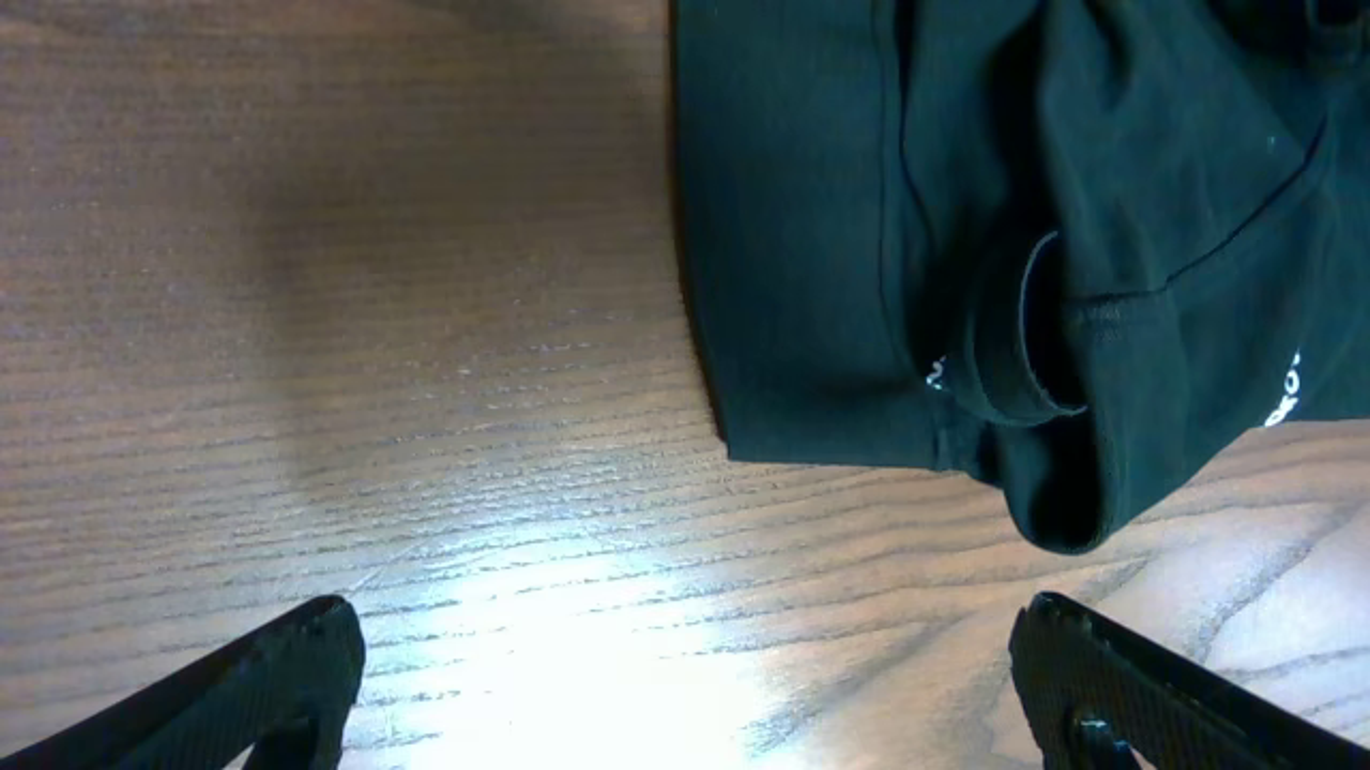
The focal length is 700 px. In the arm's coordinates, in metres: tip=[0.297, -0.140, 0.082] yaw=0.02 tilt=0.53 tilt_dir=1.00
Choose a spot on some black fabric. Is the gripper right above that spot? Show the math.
Black fabric: pixel (1024, 193)
Going straight down, the gripper lands at: (577, 506)
Offset right in the picture ≈ 0.129 m
Offset up in the picture ≈ 0.088 m
Picture right, in the arm's axes = (cos(yaw), sin(yaw)) = (cos(0.02), sin(0.02)) = (1.000, 0.020)
Picture up, in the arm's axes = (-sin(yaw), cos(yaw)) = (-0.020, 1.000)
Move = offset right × picture right + offset up × picture up = 0.129 × (1.000, 0.020) + 0.088 × (-0.020, 1.000) = (0.127, 0.091) m
Target = tip + move = (0.297, -0.140) + (0.127, 0.091) = (0.424, -0.049) m
Length of the move = √(0.127² + 0.091²) = 0.156 m
Lined up (within 0.02 m)? 0.156 ≥ 0.02, so no
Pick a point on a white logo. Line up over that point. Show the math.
White logo: pixel (1291, 377)
Going straight down, the gripper lands at: (577, 506)
Offset right in the picture ≈ 0.230 m
Offset up in the picture ≈ 0.035 m
Picture right, in the arm's axes = (cos(yaw), sin(yaw)) = (cos(0.02), sin(0.02)) = (1.000, 0.020)
Picture up, in the arm's axes = (-sin(yaw), cos(yaw)) = (-0.020, 1.000)
Move = offset right × picture right + offset up × picture up = 0.230 × (1.000, 0.020) + 0.035 × (-0.020, 1.000) = (0.229, 0.040) m
Target = tip + move = (0.297, -0.140) + (0.229, 0.040) = (0.526, -0.100) m
Length of the move = √(0.229² + 0.040²) = 0.232 m
Lined up already (within 0.02 m)? 0.232 ≥ 0.02, so no
